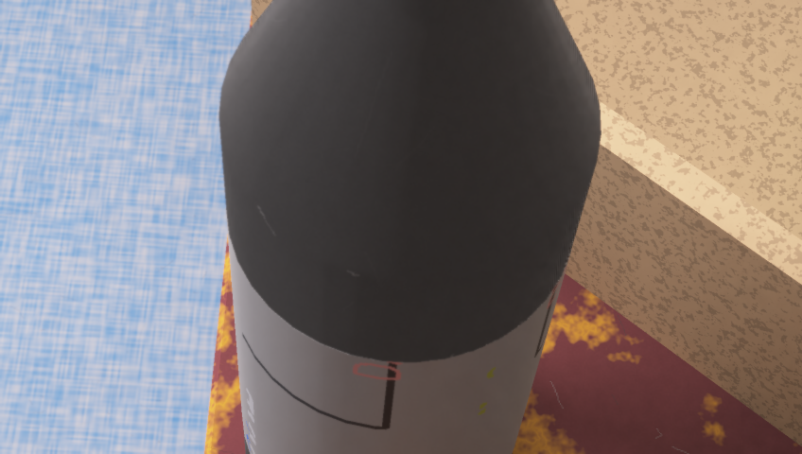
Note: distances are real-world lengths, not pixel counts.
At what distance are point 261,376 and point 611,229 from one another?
0.14 metres

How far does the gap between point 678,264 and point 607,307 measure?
0.159ft

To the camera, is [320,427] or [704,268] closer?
[320,427]

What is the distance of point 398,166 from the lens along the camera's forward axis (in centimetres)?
29.1

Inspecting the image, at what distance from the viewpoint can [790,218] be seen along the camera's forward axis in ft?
1.75

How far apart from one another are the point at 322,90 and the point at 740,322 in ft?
0.72

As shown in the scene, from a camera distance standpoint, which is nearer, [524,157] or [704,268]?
[524,157]

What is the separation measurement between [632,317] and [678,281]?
36 millimetres

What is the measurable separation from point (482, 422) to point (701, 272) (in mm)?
115

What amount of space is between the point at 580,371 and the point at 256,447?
122mm

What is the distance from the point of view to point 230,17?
5.225 ft

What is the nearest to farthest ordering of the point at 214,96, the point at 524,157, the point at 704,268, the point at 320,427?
1. the point at 524,157
2. the point at 320,427
3. the point at 704,268
4. the point at 214,96

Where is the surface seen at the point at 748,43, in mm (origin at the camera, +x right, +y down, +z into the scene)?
(121, -64, 567)

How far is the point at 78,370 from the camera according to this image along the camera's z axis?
1.40 m

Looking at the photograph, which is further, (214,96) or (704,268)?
(214,96)

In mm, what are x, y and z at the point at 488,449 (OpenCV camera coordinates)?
(21, 55, 402)

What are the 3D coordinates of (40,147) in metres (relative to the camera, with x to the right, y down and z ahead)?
(-0.332, -0.074, 1.507)

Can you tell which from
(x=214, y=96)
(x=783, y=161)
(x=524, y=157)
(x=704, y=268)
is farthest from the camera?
(x=214, y=96)

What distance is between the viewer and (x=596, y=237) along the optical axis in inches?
19.41

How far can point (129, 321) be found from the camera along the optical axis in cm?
142.3

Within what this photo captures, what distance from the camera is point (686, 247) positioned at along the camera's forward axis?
463mm

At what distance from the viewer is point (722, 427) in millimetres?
497

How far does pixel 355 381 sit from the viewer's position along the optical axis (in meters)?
0.35
